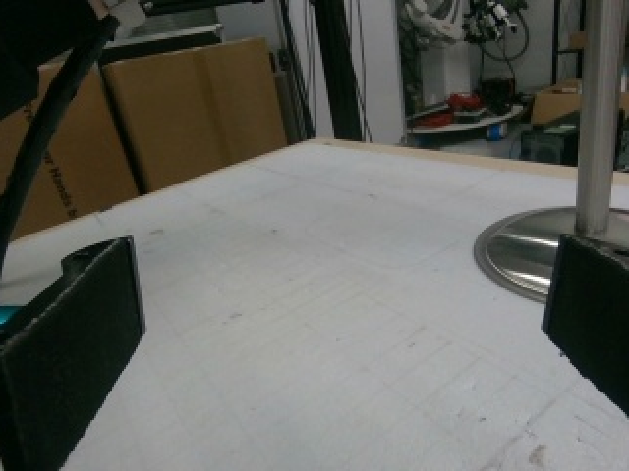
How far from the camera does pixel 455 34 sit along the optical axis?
119.26 inches

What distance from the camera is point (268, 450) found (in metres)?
0.196

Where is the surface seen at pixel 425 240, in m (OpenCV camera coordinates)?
(0.092, 0.004, 0.360)

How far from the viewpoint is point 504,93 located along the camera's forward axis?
318.3 cm

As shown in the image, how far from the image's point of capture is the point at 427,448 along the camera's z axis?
0.603 feet

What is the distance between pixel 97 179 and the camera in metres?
1.445

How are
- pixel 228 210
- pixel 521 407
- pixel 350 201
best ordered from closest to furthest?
1. pixel 521 407
2. pixel 350 201
3. pixel 228 210

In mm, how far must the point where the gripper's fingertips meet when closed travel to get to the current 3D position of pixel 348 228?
300

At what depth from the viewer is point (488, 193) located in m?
0.425

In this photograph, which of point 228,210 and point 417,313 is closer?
point 417,313

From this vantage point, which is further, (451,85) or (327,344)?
(451,85)

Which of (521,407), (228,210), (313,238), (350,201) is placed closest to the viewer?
(521,407)

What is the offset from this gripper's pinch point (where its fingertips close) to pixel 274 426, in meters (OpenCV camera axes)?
(-0.024, 0.087, 0.095)

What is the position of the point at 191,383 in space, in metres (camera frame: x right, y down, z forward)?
(-0.072, 0.087, 0.247)

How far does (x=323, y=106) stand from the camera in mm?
1667

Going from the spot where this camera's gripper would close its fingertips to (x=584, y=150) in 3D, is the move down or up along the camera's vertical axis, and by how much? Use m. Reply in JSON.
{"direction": "up", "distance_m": 0.060}

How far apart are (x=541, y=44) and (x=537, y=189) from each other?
3.296 metres

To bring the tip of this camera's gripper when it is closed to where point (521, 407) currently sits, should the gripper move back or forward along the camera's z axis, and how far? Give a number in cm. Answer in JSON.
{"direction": "forward", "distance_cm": 8.2}

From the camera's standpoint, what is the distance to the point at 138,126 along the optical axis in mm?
1439

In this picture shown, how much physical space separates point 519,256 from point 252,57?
5.220ft

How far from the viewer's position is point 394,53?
2.650 metres

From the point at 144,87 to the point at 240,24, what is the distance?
758 mm

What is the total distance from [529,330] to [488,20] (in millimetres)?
3392

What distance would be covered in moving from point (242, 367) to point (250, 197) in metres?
0.335

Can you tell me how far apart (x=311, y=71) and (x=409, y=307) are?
151.7cm

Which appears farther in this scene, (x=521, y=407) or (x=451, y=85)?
(x=451, y=85)

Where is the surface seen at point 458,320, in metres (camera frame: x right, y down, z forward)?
(0.086, 0.051, 0.258)
